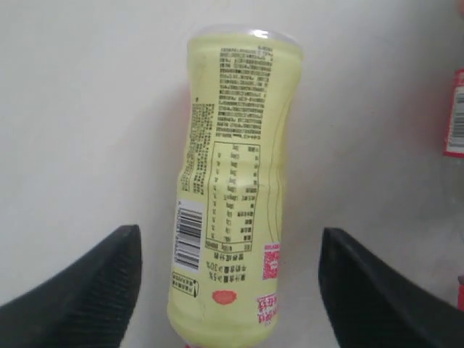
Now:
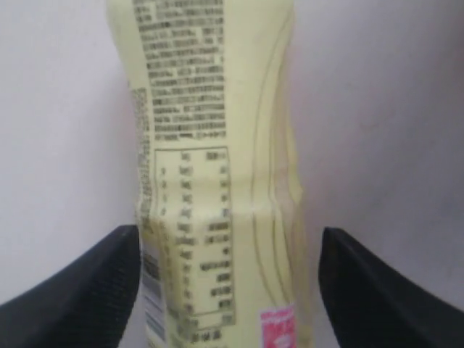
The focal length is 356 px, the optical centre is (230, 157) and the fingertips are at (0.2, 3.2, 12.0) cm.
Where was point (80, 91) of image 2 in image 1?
[145, 98]
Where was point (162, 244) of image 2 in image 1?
[211, 200]
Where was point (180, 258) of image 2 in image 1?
[225, 208]
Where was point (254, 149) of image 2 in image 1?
[272, 149]
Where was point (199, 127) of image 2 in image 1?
[246, 132]
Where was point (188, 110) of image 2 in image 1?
[240, 121]
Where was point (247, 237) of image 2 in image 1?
[263, 199]
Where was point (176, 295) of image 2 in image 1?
[218, 231]
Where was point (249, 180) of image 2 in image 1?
[268, 167]
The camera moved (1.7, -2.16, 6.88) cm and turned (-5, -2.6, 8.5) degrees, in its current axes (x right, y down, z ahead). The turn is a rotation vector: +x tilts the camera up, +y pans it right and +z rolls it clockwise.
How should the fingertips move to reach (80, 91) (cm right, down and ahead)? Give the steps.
In image 1: (145, 98)
Lens distortion: small
Corrected for the turn = (145, 98) rotated by (5, 2.6, -8.5) degrees = (150, 79)
Shift in x = 150 - 80 = 70 px
Pixels from centre = 150 - 230 = -80 px
Depth = (focal length * move right - pixels from centre * move ahead) / shift = (356 * 1.7 - (-80) * 6.88) / 70 = (605.2 - (-550.4)) / 70 = 1155.6 / 70 = 16.5 cm
Right of the camera = (x - centre x) * depth / focal length = (80 - 230) * 16.5 / 356 = -7.0 cm
Down from the camera = (y - centre y) * depth / focal length = (91 - 157) * 16.5 / 356 = -3.1 cm
Offset = (right, down, depth) - fingertips = (-7.0, -3.1, 16.5) - (0.2, 3.2, 12.0) = (-7.2, -6.3, 4.5) cm
Between the fingers? no
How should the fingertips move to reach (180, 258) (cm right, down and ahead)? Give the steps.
In image 1: (225, 208)
Lens distortion: small
Corrected for the turn = (225, 208) rotated by (5, 2.6, -8.5) degrees = (246, 176)
Shift in y = 176 - 258 = -82 px
Pixels from centre = 176 - 157 = 19 px
Depth = (focal length * move down - pixels from centre * move ahead) / shift = (356 * (-2.16) - 19 * 6.88) / (-82) = (-768.96 - 130.72) / (-82) = -899.68 / (-82) = 11.0 cm
Right of the camera = (x - centre x) * depth / focal length = (180 - 230) * 11.0 / 356 = -1.5 cm
Down from the camera = (y - centre y) * depth / focal length = (258 - 157) * 11.0 / 356 = 3.1 cm
Offset = (right, down, depth) - fingertips = (-1.5, 3.1, 11.0) - (0.2, 3.2, 12.0) = (-1.7, -0.1, -1.0) cm
Between the fingers? yes
